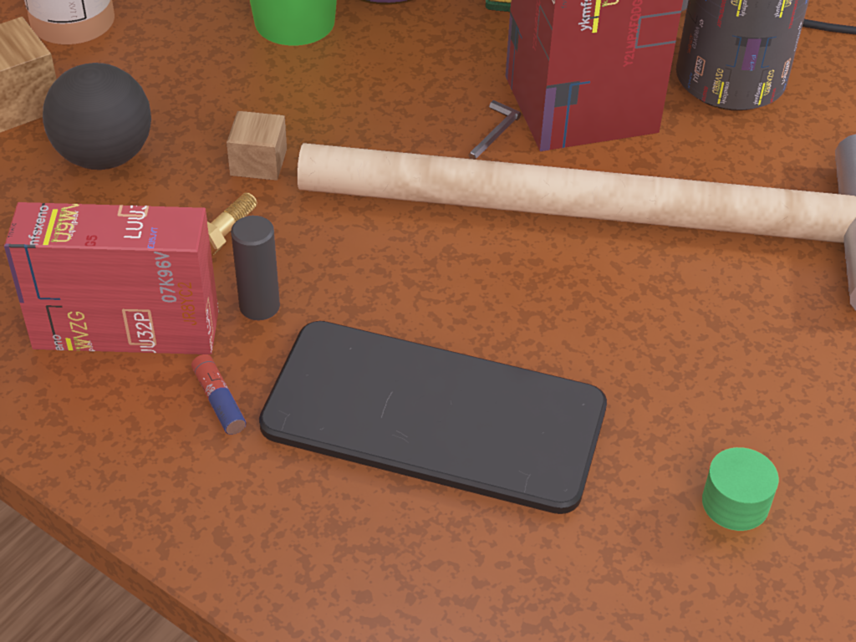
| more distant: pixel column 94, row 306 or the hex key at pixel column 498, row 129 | the hex key at pixel column 498, row 129 |
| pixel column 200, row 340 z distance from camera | 27.4 inches |
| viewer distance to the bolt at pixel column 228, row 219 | 29.6 inches |
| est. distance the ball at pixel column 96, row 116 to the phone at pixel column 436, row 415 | 9.6 inches |
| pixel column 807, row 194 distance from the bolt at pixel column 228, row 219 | 11.8 inches |
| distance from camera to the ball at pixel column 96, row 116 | 29.6 inches |
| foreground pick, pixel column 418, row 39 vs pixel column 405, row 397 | pixel column 405, row 397 |
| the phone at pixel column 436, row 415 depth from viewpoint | 26.4 inches |
